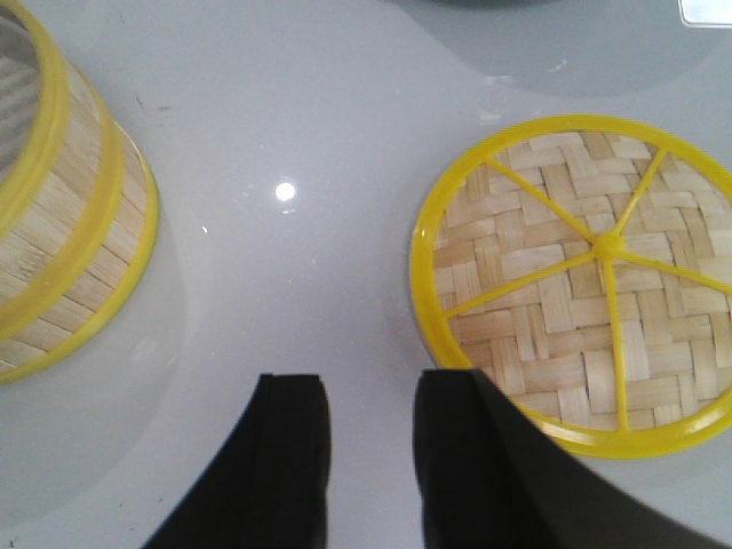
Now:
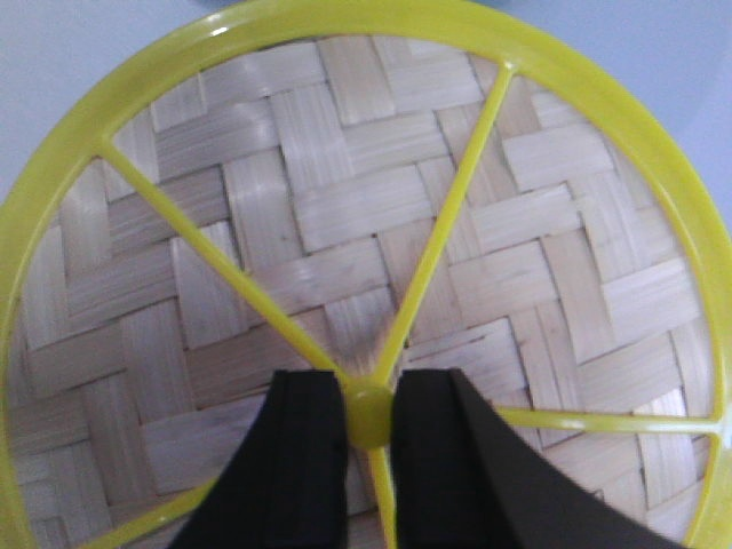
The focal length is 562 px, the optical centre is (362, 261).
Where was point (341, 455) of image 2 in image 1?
on the gripper
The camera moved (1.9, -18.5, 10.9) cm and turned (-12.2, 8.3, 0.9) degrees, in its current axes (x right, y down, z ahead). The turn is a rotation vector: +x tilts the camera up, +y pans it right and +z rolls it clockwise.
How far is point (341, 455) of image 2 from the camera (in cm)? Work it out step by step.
Match in image 1: it moves with the camera, so can't triangulate
Depth by eye ≈ 8.9 cm
